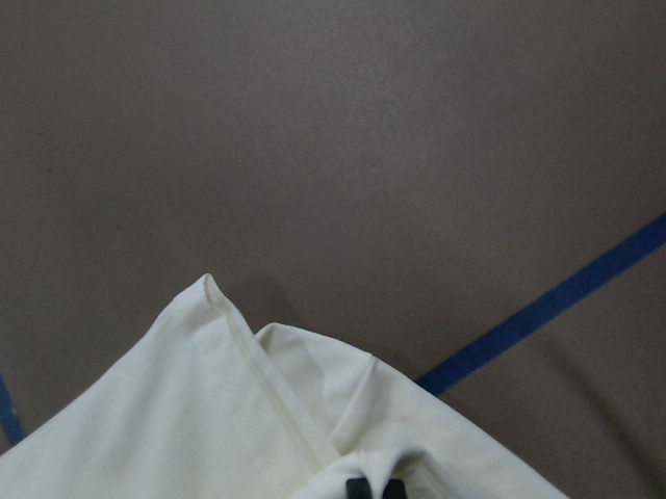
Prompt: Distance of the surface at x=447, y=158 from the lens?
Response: 21.2 centimeters or so.

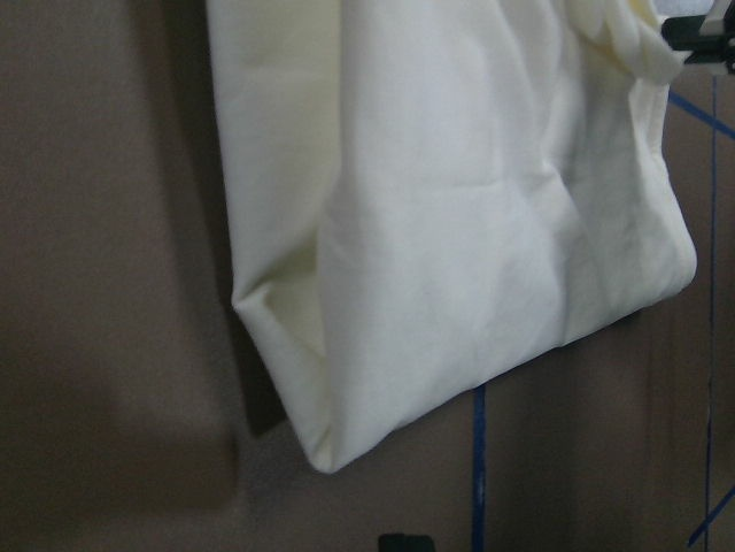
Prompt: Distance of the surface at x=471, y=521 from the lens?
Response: 25.7 centimeters or so.

